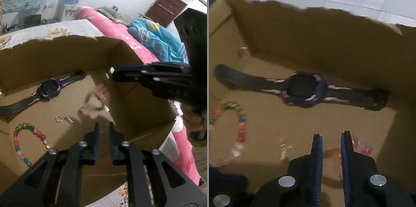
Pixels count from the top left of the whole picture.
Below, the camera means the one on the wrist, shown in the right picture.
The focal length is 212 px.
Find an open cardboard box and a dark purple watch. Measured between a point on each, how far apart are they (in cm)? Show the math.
Open cardboard box: at (349, 47), depth ~ 19.8 cm
Dark purple watch: at (303, 90), depth ~ 25.0 cm
Difference across the image ~ 6.6 cm
Depth difference = 25.0 - 19.8 = 5.2 cm
Distance = sqrt(difference across the image**2 + depth difference**2) = sqrt(6.6**2 + 5.2**2) = 8.4 cm
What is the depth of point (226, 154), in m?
0.243
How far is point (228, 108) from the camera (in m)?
0.278
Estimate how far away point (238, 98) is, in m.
0.283
